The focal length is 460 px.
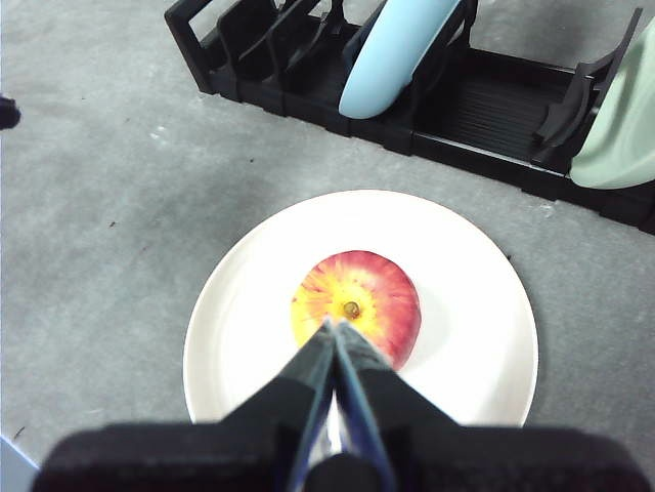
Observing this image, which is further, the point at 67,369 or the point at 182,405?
the point at 67,369

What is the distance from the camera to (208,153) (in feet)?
1.300

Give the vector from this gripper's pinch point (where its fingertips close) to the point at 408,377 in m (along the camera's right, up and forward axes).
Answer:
(0.042, -0.051, 0.133)

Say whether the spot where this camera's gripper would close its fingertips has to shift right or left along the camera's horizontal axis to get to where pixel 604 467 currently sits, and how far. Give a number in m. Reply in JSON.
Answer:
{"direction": "right", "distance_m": 0.031}

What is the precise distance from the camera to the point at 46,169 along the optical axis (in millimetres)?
415

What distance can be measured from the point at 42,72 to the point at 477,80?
0.455 meters

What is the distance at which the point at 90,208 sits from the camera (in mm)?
382

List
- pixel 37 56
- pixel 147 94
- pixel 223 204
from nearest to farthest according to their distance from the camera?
1. pixel 223 204
2. pixel 147 94
3. pixel 37 56

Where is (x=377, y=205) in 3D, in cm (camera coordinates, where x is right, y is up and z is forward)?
(2.8, 2.7, 31.4)

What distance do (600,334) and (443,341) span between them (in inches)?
3.50

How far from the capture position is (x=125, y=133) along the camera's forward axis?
42.6cm

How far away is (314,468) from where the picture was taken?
0.067m

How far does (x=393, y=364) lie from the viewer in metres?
0.224

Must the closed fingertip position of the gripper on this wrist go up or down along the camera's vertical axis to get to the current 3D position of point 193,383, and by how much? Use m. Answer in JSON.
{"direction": "down", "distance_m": 0.054}

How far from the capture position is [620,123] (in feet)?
1.027

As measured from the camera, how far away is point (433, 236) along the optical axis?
300 millimetres

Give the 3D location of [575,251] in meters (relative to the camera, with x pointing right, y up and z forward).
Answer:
(0.154, -0.004, 0.297)

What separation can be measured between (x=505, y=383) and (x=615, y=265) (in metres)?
0.111

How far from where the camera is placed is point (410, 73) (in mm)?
287

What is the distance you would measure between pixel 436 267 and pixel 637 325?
0.117 metres

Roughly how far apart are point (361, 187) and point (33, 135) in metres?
0.329

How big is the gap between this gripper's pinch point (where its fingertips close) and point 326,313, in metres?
0.094

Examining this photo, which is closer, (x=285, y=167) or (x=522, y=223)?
(x=522, y=223)

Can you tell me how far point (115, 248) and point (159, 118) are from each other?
0.142m

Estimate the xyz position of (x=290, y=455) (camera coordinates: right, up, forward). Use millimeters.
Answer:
(-7, -31, 67)

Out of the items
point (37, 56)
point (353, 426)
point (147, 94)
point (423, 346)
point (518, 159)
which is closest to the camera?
point (353, 426)

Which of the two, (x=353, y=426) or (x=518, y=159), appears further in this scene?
(x=518, y=159)
